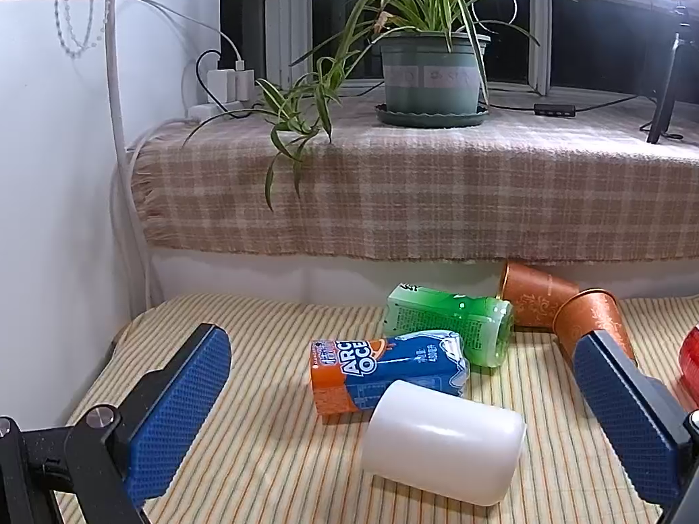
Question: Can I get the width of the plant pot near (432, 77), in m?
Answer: Roughly 0.122 m

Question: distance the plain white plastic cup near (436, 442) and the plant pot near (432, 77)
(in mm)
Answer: Roughly 401 mm

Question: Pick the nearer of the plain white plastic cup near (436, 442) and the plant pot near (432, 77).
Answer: The plain white plastic cup

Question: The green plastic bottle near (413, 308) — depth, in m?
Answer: Roughly 0.386 m

